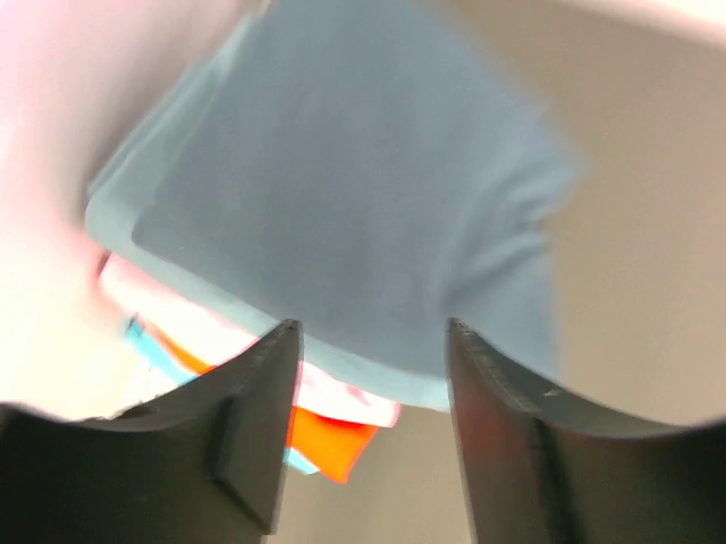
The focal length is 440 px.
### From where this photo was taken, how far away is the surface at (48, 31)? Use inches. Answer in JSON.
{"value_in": 8.2}

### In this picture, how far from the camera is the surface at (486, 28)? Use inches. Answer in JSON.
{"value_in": 14.6}

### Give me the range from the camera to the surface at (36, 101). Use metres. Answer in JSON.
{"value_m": 0.214}

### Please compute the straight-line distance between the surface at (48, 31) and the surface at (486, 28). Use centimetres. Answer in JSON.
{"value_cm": 31.3}

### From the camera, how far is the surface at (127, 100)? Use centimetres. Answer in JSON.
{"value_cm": 26.1}

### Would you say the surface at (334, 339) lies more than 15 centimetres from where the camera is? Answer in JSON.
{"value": true}

